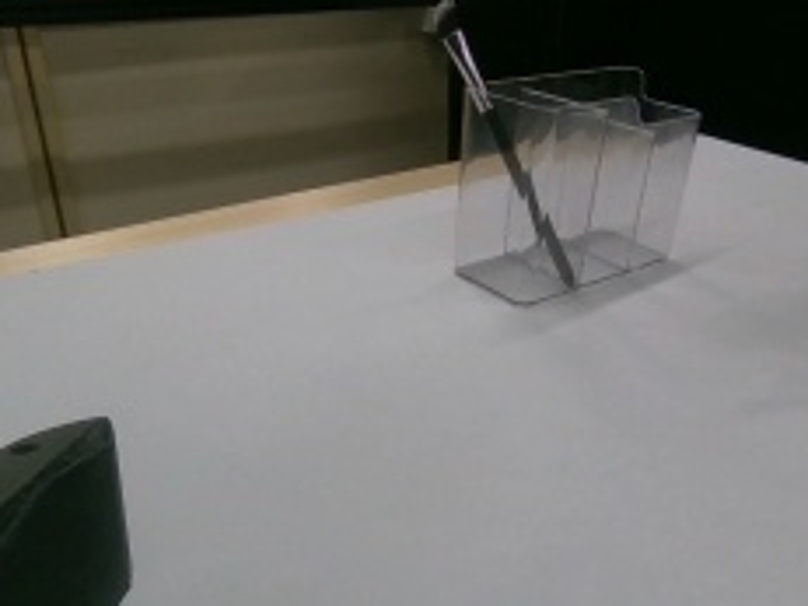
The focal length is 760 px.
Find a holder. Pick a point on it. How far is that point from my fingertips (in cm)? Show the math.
Where the fingertips would meet: pixel (467, 447), depth ≈ 11.4 cm
Holder: pixel (606, 141), depth ≈ 37.2 cm
Ahead = object depth − fingertip depth = 37.2 − 11.4 = 25.8 cm
Right of the fingertips ≈ 9.1 cm
Down from the fingertips ≈ -13.3 cm
Total distance = √(ahead² + right² + down²) = √(25.8² + 9.1² + (-13.3)²) = 30.4 cm
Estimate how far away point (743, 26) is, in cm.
102.2
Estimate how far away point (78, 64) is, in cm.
133.8
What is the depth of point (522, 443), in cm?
29.6
